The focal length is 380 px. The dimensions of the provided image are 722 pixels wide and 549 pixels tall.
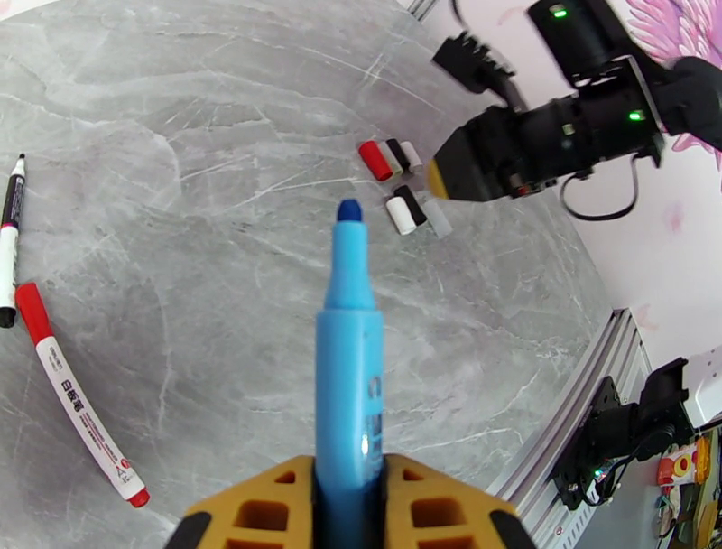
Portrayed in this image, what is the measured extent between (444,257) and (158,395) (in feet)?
0.871

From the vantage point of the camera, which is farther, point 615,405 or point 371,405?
point 615,405

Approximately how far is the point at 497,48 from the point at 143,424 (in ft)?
2.494

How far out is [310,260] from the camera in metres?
0.276

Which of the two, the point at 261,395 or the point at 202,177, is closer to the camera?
the point at 261,395

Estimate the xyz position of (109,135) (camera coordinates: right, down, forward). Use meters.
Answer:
(-0.191, -0.117, 0.230)

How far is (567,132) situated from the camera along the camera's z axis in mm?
216

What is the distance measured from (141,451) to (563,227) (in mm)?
583

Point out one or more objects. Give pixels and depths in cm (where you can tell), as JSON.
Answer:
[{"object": "blue uncapped pen", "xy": [347, 360], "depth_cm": 7.5}, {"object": "black-tipped pen", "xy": [9, 244]}]

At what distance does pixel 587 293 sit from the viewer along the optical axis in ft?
1.559

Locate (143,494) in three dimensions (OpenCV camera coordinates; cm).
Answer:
(-11.4, 11.4, 15.6)

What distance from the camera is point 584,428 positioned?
1.139ft

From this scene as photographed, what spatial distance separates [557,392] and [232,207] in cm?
37.0

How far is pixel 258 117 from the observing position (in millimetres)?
306

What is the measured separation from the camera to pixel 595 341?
17.25 inches

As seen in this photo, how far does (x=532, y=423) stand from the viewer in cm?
32.2

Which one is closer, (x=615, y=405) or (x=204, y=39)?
(x=204, y=39)

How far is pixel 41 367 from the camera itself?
0.158 metres
